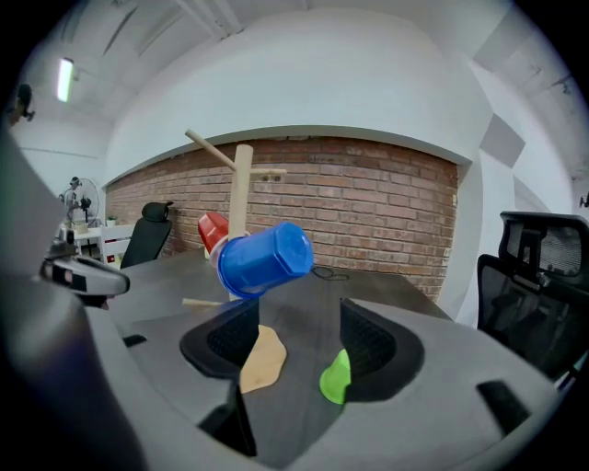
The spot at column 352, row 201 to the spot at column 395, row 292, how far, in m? roughly 0.459 meters
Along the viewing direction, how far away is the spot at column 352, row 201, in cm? roughly 65.6 centimeters
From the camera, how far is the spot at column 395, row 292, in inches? roughly 17.6 inches
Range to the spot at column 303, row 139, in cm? roughly 67.6 centimeters
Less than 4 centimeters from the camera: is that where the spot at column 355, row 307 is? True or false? false
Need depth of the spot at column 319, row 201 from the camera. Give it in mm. roughly 691 millimeters
